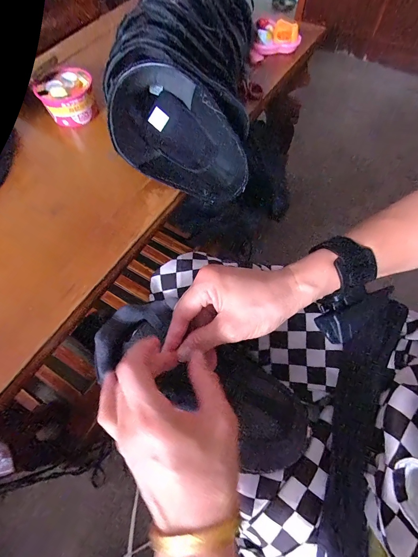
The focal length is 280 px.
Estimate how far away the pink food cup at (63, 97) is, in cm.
54.0
